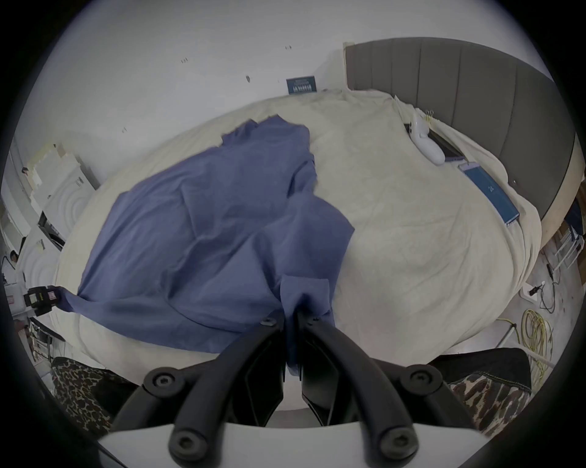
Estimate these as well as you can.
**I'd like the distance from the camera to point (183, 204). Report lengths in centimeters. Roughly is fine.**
Approximately 27 centimeters

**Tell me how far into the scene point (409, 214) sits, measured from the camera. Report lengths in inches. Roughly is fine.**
Approximately 7 inches

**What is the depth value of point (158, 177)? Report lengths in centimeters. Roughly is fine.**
Approximately 35 centimeters

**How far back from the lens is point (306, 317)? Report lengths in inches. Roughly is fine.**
Approximately 3 inches

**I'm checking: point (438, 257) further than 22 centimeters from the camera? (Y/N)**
N

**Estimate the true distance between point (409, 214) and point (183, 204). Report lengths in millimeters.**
Approximately 352 millimeters

